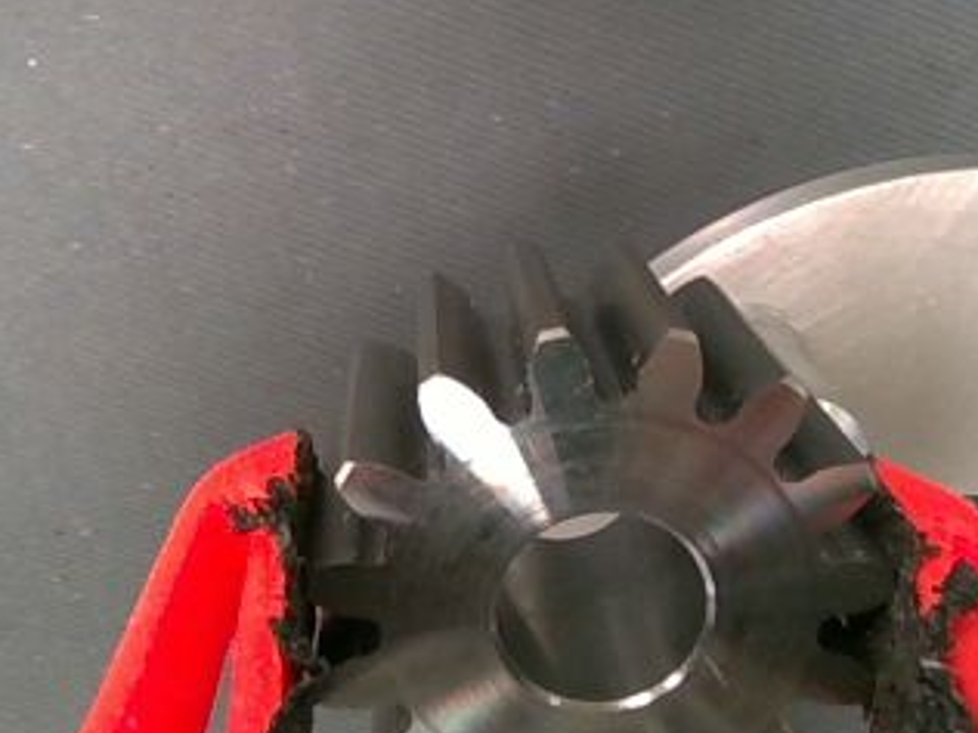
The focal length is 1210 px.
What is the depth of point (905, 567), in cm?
8.1
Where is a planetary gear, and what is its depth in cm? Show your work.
Pixel: (586, 561)
Endpoints: (318, 510), (877, 603)
Size in pixels = √((877 - 318)² + (603 - 510)²) = 567 px
Real size ≈ 4.0 cm
Distance from the camera = focal length · real size / size in pixels = 1210 · 4.0 / 567 = 8.5 cm
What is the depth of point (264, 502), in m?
0.08
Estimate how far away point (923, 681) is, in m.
0.08
